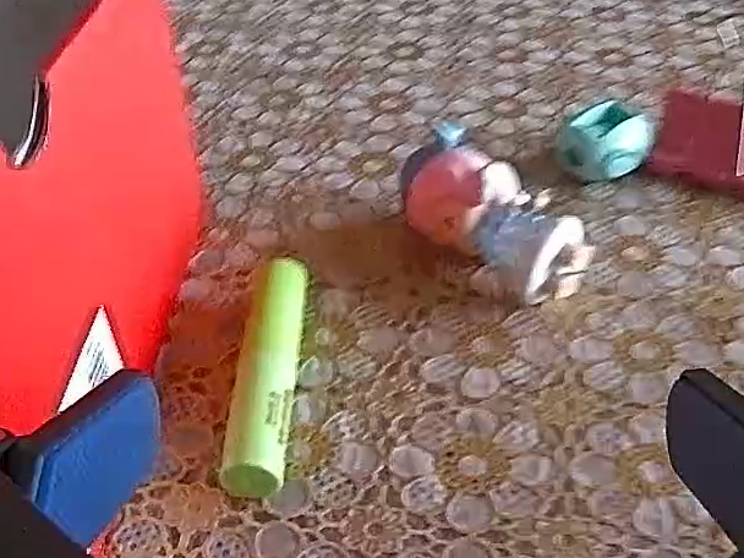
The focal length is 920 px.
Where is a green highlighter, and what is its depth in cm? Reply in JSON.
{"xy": [268, 373], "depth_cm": 24.6}
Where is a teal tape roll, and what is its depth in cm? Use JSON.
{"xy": [602, 138], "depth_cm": 32.6}
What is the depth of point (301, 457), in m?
0.241
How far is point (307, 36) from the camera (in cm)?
44.1
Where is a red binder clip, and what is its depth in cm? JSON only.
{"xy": [712, 145], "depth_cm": 33.0}
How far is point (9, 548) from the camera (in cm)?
7.3
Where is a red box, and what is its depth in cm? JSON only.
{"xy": [33, 255], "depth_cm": 19.0}
